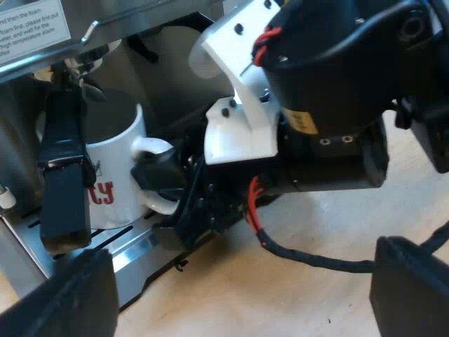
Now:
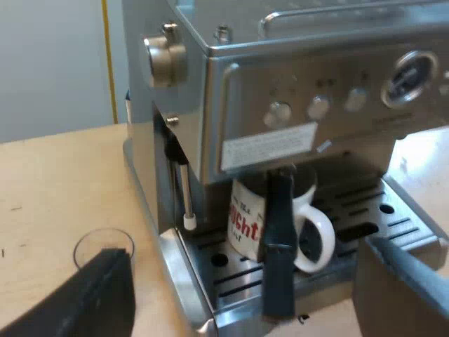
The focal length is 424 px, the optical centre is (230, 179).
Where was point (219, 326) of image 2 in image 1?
hidden
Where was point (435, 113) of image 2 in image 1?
out of view
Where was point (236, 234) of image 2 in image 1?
hidden
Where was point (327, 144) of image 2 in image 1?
[93, 26]
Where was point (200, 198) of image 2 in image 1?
[9, 167]
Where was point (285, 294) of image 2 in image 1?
[69, 210]
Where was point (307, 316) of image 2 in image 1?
[186, 262]
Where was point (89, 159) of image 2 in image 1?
out of view
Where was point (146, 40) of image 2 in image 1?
out of view
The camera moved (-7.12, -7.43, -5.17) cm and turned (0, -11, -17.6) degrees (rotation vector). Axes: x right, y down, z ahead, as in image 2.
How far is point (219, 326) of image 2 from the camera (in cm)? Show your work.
Same point in image 1: hidden, so can't triangulate
Estimated depth ≈ 39.5 cm
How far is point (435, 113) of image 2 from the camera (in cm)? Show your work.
Same point in image 1: out of view, so can't triangulate
Estimated depth ≈ 33.6 cm
